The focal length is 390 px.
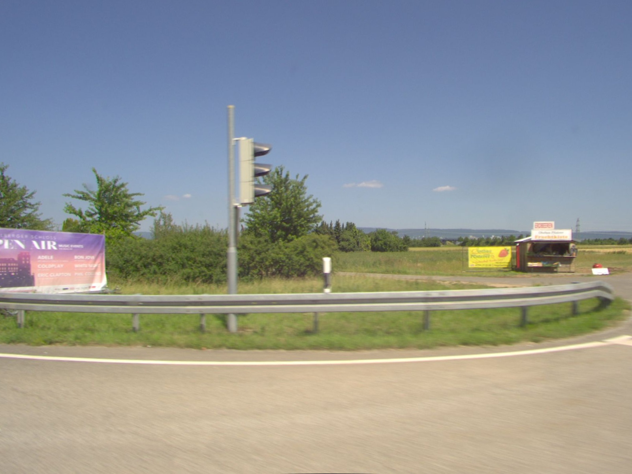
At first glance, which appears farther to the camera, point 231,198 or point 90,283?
point 90,283

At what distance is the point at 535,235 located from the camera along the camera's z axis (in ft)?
87.8

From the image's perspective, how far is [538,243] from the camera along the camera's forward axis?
85.6ft

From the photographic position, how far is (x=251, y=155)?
23.2 feet

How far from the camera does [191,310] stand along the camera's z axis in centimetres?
649

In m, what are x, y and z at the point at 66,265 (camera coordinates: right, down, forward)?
(-7.29, 0.80, 11.57)

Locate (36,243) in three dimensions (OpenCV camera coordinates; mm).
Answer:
(-7736, 191, 11003)

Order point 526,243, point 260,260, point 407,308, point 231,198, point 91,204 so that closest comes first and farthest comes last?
point 407,308
point 231,198
point 260,260
point 91,204
point 526,243

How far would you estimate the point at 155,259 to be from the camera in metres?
20.2

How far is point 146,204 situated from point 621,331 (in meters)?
23.5

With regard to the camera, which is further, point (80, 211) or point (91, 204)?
point (91, 204)

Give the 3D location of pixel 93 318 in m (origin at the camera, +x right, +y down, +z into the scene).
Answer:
(-4.80, 1.68, 8.49)

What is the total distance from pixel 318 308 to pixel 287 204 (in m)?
15.3

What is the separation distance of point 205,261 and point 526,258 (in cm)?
2231

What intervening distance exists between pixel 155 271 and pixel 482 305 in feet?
55.5

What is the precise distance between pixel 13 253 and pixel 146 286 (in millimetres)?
6485

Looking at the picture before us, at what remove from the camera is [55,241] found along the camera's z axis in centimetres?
1142

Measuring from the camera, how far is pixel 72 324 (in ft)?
25.0

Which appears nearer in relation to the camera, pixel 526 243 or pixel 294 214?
pixel 294 214

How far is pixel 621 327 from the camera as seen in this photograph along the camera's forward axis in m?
7.04

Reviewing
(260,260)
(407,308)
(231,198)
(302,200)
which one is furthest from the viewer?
(302,200)

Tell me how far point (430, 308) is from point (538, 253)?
82.3ft

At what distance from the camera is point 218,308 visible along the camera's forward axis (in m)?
6.44
